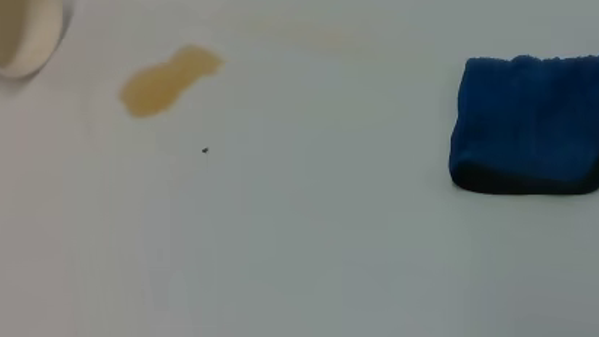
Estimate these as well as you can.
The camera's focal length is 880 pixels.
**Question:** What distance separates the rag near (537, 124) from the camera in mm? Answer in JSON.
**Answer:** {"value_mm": 586}

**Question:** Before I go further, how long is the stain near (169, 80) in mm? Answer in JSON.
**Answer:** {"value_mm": 74}

